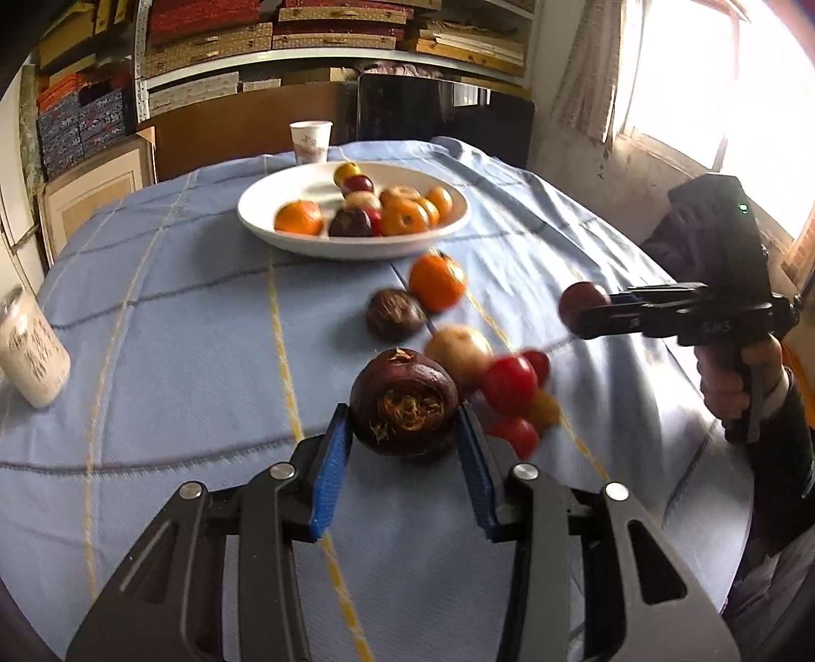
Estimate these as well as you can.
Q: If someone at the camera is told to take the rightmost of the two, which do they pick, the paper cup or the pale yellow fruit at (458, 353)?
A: The pale yellow fruit
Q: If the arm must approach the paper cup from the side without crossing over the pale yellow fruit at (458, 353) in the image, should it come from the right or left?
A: Left
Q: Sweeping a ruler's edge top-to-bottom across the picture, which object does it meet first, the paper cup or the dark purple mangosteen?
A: The paper cup
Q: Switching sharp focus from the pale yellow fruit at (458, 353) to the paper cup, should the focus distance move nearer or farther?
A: Farther
